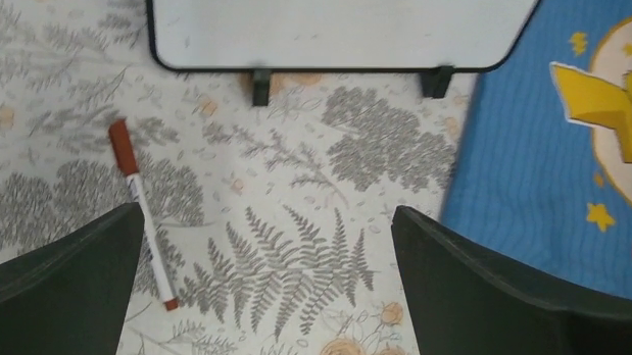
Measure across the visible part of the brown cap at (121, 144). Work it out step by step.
Actual size ≈ 4.0 cm
Edges: (115, 121), (129, 175)
Size in the image = √((129 - 115)² + (175 - 121)²) = 56 px
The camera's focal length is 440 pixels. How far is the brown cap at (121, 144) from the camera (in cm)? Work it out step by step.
Depth = focal length · actual size / size in the image = 440 · 4.0 / 56 = 31.4 cm
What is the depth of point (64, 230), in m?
0.306
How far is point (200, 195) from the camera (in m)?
0.332
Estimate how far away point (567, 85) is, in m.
0.425
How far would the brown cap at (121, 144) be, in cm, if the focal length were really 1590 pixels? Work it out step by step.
Depth = focal length · actual size / size in the image = 1590 · 4.0 / 56 = 113.6 cm
